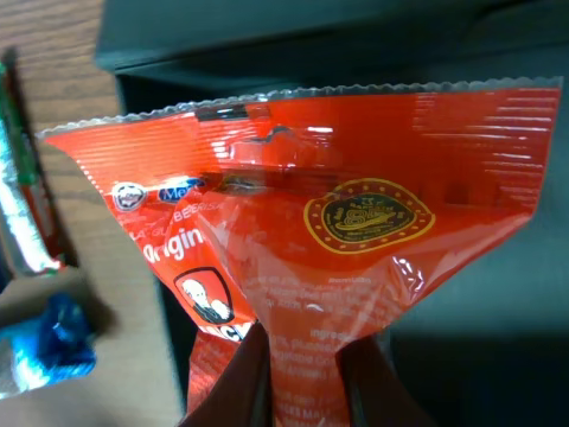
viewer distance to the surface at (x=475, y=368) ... 20 cm
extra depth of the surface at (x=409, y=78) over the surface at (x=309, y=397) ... 10 cm
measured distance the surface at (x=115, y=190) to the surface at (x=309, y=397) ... 8 cm
